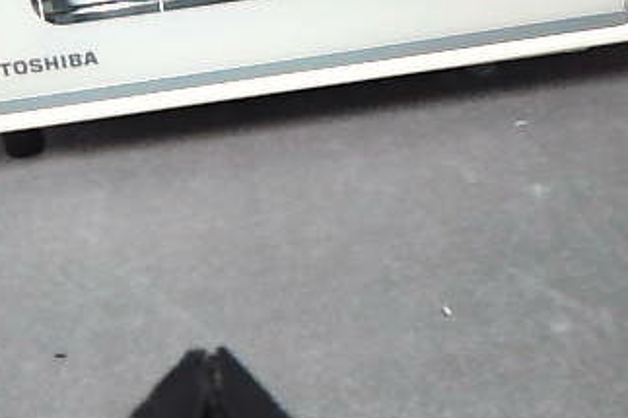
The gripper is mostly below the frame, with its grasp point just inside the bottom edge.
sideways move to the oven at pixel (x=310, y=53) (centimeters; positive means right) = 4.4
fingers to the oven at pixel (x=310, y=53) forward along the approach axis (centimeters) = 28.3
